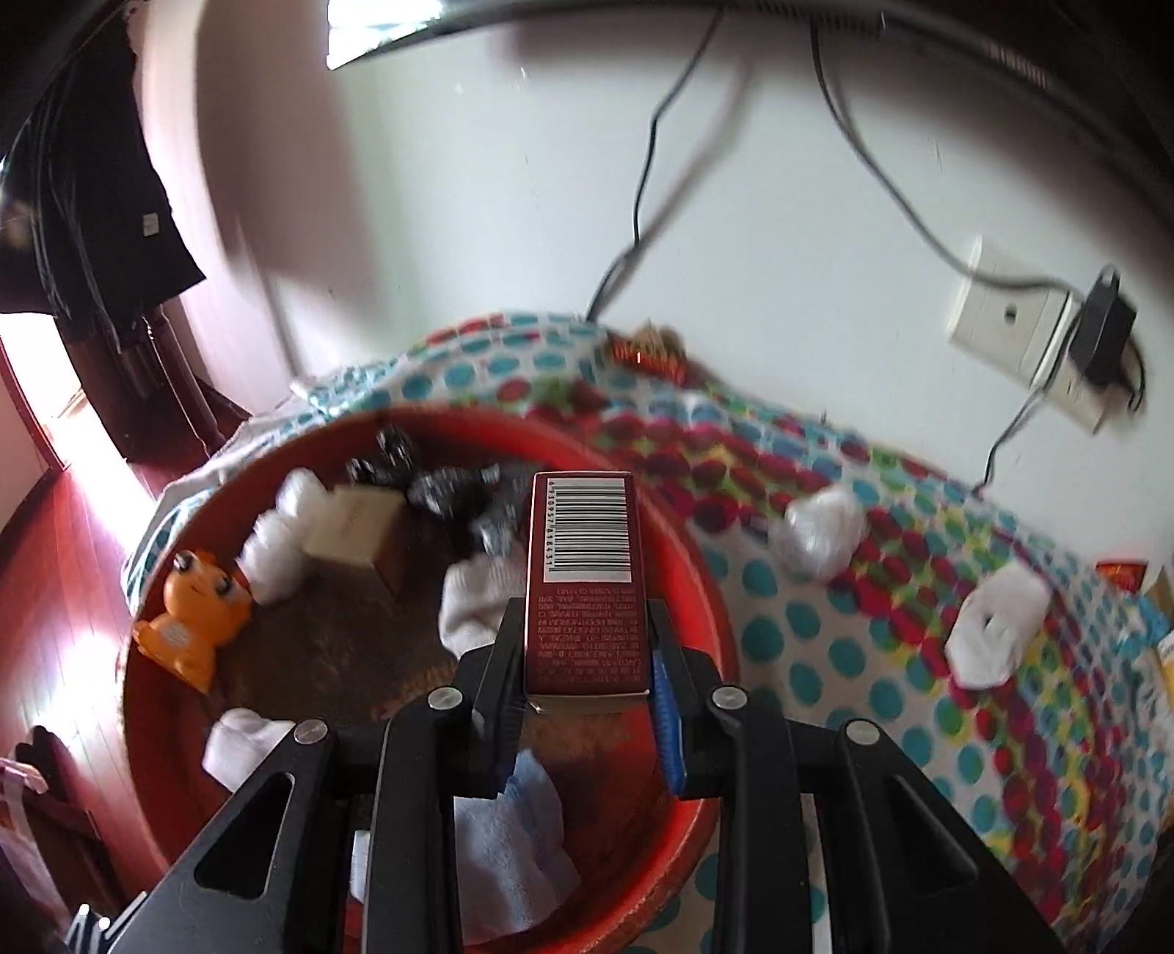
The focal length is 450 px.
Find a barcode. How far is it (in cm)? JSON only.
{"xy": [588, 548], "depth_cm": 10.9}
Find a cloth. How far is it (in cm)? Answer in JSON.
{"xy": [478, 588], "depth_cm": 19.3}
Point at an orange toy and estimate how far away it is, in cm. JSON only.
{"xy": [210, 607], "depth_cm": 17.2}
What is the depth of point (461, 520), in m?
0.220
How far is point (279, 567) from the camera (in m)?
0.199
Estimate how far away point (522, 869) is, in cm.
11.4
